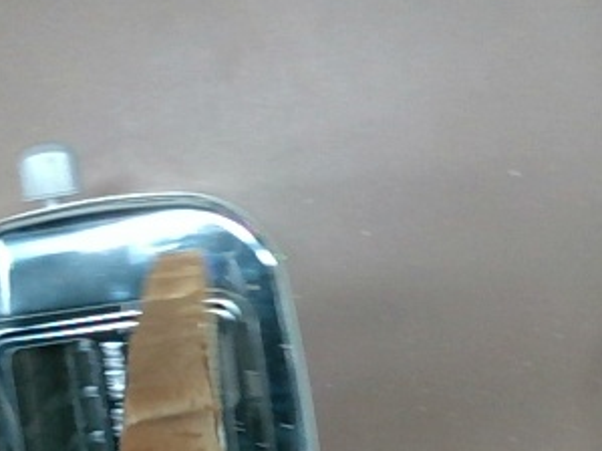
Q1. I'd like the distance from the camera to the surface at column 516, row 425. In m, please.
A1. 0.53 meters

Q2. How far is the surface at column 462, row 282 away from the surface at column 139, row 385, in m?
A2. 0.40 meters

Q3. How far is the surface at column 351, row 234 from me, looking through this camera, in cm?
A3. 52 centimeters

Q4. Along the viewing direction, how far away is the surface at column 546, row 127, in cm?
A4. 53 centimeters

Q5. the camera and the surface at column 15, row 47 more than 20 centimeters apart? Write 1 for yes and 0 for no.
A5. 1

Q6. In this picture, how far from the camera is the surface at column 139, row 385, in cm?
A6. 15 centimeters

